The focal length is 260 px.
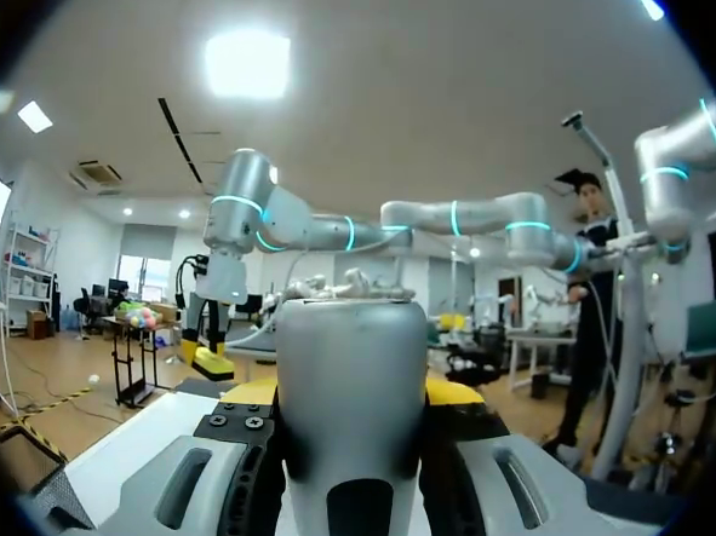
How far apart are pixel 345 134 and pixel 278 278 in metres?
3.176

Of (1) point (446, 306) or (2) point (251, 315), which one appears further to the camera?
(1) point (446, 306)

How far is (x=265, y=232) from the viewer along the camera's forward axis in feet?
1.546

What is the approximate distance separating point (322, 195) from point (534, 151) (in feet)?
9.379

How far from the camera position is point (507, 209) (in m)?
0.559

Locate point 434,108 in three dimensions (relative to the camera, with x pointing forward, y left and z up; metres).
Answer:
(1.818, -0.653, 1.368)

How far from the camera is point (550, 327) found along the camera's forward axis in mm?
2820

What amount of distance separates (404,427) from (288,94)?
89.89 inches

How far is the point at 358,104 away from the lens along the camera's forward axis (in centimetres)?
185.9

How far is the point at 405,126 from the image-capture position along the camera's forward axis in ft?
6.914

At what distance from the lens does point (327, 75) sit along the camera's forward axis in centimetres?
152.8

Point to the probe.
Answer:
(350, 369)

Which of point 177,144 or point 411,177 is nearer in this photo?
point 177,144

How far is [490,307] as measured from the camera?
4747 mm

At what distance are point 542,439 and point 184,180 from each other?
4925mm

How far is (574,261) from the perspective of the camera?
1.877 ft

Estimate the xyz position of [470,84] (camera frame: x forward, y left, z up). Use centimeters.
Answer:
(146.5, -87.2, 142.6)

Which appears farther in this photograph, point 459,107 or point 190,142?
point 190,142
